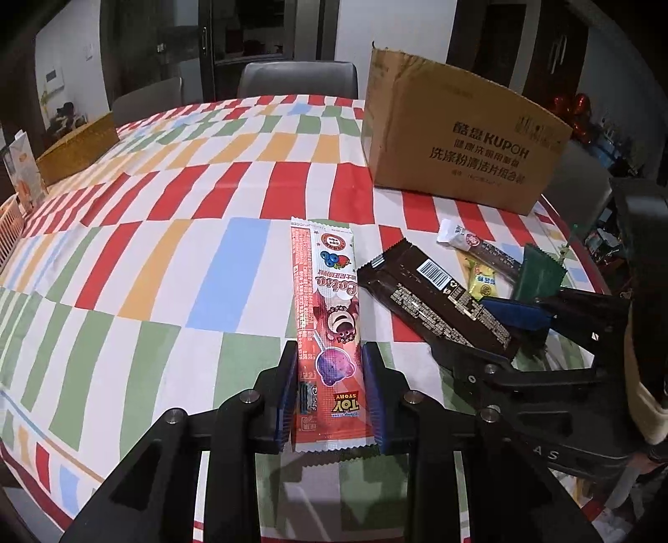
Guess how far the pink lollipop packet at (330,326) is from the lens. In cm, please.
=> It's roughly 12 cm from the lens.
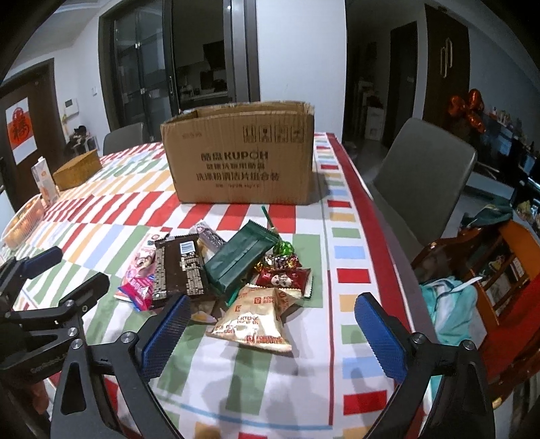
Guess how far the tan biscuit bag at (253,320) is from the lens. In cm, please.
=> It's roughly 15 cm from the lens.
